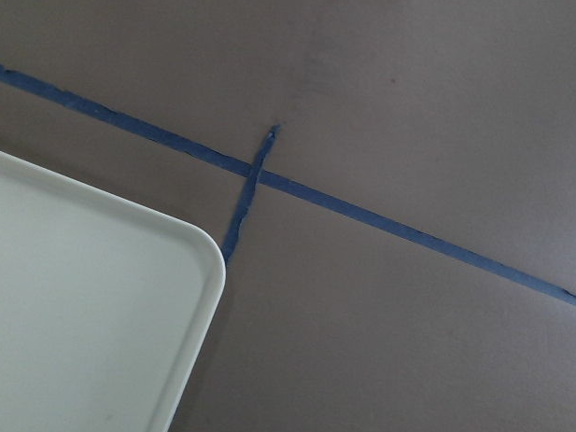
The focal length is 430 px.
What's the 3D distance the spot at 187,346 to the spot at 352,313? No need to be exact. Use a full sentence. The spot at 352,313 lies at a distance from the spot at 187,346 of about 119 millimetres.
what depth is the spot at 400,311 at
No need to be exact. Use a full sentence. The camera is separated from the spot at 400,311 by 328 millimetres.
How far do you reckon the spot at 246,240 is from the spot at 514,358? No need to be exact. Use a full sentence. A string stretched from the spot at 246,240 to the spot at 514,358 would measure 242 millimetres.
